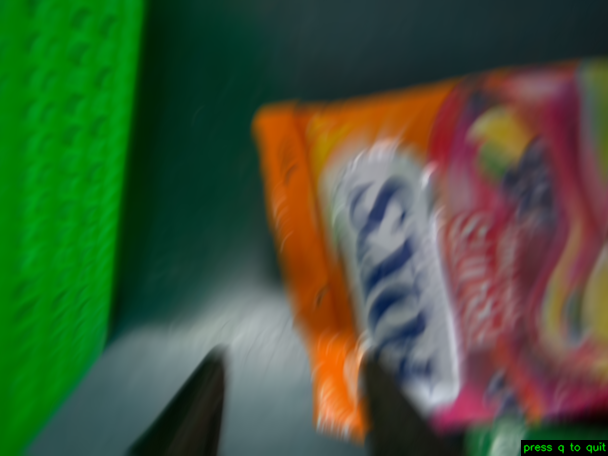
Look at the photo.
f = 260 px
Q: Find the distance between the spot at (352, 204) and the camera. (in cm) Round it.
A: 9 cm.
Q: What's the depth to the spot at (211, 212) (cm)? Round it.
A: 12 cm.
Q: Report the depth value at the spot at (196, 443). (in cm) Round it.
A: 7 cm.
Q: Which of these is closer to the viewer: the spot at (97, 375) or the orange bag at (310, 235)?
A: The orange bag at (310, 235).
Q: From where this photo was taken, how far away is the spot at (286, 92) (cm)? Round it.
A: 11 cm.
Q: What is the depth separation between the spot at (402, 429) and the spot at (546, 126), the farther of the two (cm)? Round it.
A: 2 cm.
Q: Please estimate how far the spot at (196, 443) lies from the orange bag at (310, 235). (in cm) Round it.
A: 7 cm.
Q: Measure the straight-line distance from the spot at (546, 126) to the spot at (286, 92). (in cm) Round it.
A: 9 cm.
